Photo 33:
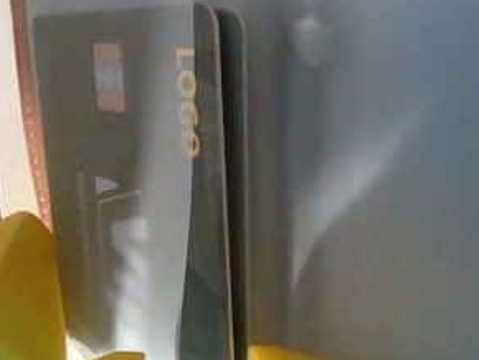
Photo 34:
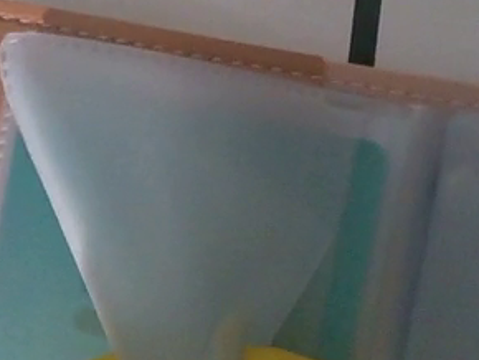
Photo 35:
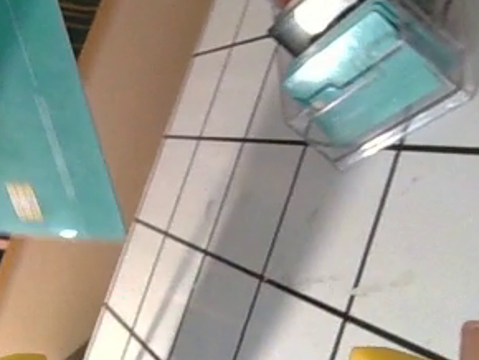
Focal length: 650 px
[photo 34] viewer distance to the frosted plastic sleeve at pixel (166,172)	4.0 inches
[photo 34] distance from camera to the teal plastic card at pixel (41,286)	4.1 inches
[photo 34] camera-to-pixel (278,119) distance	4.0 inches
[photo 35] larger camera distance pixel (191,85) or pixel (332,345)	Pixel (191,85)
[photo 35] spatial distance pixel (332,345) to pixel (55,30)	11.4 inches
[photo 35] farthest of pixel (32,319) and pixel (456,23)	Pixel (32,319)
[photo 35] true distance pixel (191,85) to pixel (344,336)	16.6 inches
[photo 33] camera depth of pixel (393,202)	3.1 inches
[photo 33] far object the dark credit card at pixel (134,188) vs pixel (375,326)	The dark credit card at pixel (134,188)
